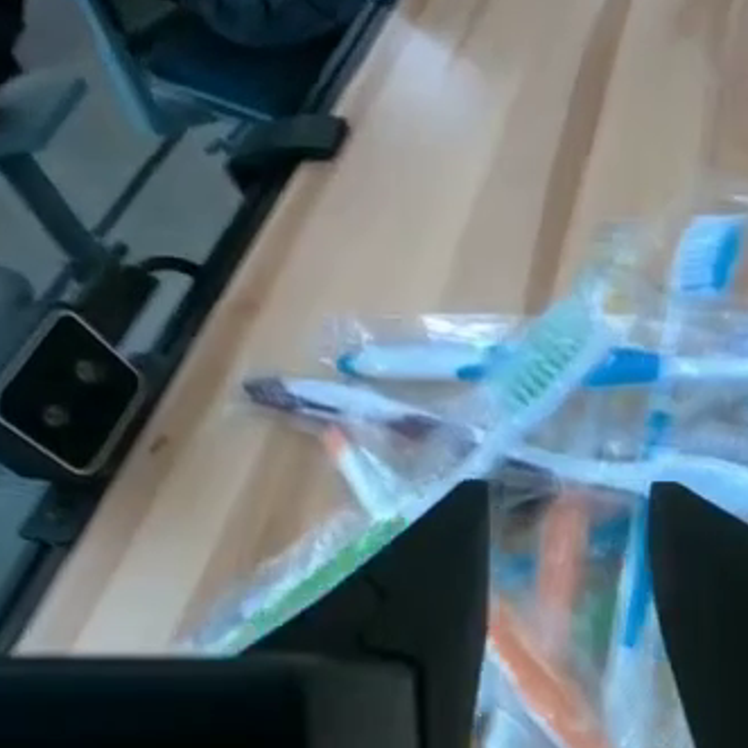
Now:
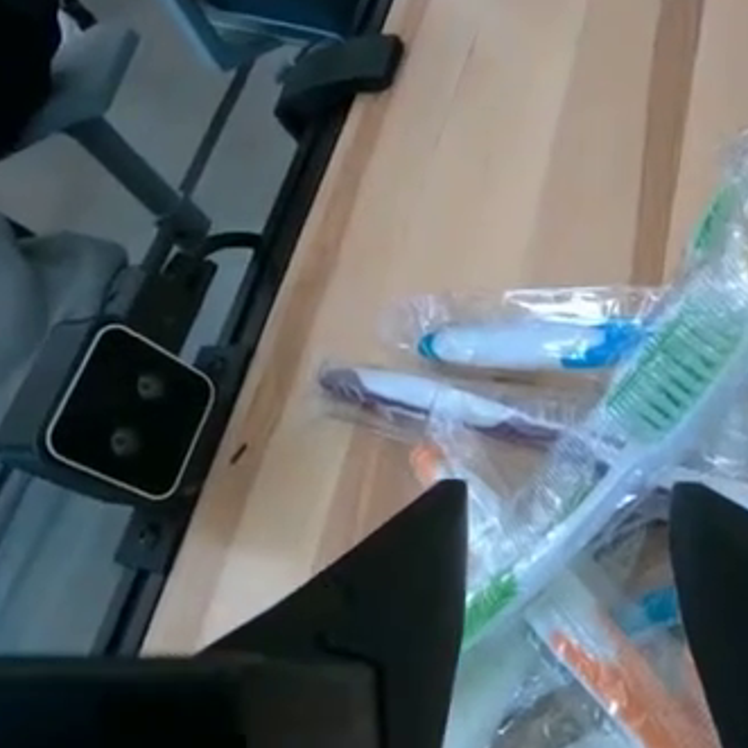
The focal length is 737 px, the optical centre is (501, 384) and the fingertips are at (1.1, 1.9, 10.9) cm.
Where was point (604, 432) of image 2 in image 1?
[477, 421]
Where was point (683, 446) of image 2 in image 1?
[538, 430]
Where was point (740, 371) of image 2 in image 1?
[583, 372]
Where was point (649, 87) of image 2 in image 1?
[549, 180]
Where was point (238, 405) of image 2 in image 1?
[161, 404]
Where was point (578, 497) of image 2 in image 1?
[451, 466]
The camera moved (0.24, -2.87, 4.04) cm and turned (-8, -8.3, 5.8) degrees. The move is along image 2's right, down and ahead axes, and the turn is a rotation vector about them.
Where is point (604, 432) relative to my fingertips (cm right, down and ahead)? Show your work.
Match in image 1: (477, 421)
Lens distortion: small
Corrected for the turn = (477, 421) rotated by (8, 8.3, -5.8) degrees = (583, 315)
Parallax in y = 315 − 432 = -117 px
Pixels from centre = 315 − 384 = -69 px
Depth = (focal length × move down − pixels from centre × move ahead) / parallax = (737 × (-2.87) − (-69) × 4.04) / (-117) = (-2115.19 − (-278.76)) / (-117) = -1836.43 / (-117) = 15.7 cm
Right of the camera = (x − centre x) × depth / focal length = (604 − 501) × 15.7 / 737 = 2.2 cm
Down from the camera = (y − centre y) × depth / focal length = (432 − 384) × 15.7 / 737 = 1.0 cm
Offset = (right, down, depth) − fingertips = (2.2, 1.0, 15.7) − (1.1, 1.9, 10.9) = (1.1, -0.9, 4.8) cm
Would the fingertips close on that exact spot? no
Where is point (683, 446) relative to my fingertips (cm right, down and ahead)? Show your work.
Match in image 1: (538, 430)
Lens distortion: small
Corrected for the turn = (538, 430) rotated by (8, 8.3, -5.8) degrees = (646, 317)
Parallax in y = 317 − 446 = -129 px
Pixels from centre = 317 − 384 = -67 px
Depth = (focal length × move down − pixels from centre × move ahead) / parallax = (737 × (-2.87) − (-67) × 4.04) / (-129) = (-2115.19 − (-270.68)) / (-129) = -1844.51 / (-129) = 14.3 cm
Right of the camera = (x − centre x) × depth / focal length = (683 − 501) × 14.3 / 737 = 3.5 cm
Down from the camera = (y − centre y) × depth / focal length = (446 − 384) × 14.3 / 737 = 1.2 cm
Offset = (right, down, depth) − fingertips = (3.5, 1.2, 14.3) − (1.1, 1.9, 10.9) = (2.4, -0.7, 3.4) cm
Would the fingertips close on that exact spot? no
